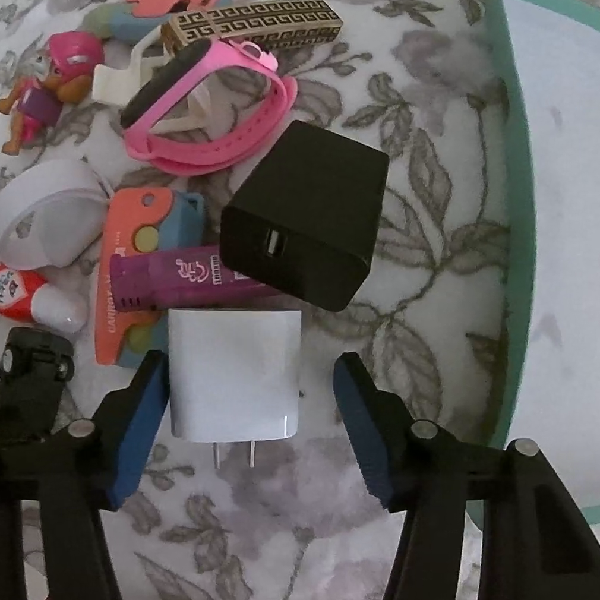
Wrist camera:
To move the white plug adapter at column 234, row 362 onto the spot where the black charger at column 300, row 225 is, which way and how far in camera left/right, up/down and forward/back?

Right 0.7 inches; up 1.5 inches; back 0.4 inches.

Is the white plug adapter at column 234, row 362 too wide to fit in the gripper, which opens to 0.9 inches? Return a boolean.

True

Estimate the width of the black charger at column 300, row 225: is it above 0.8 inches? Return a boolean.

True

